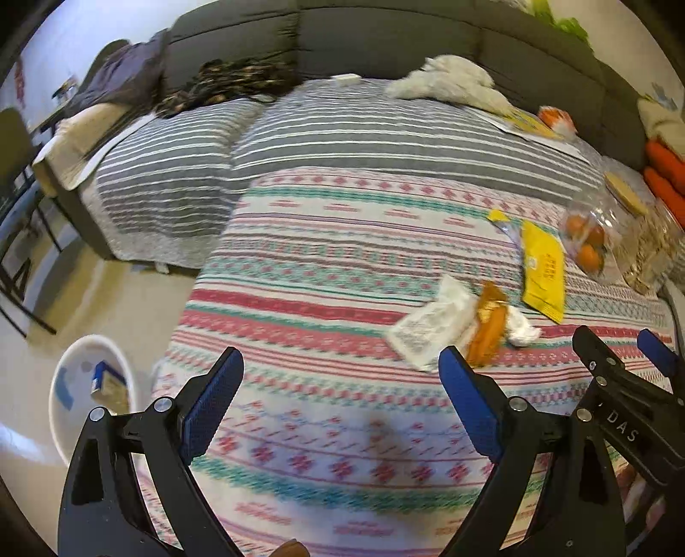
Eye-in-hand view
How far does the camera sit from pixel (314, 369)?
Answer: 0.192 m
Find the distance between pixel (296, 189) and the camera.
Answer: 0.318 m
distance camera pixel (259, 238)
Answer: 0.275 m
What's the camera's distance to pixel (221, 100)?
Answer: 0.477 m
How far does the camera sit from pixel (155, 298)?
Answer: 0.600 m
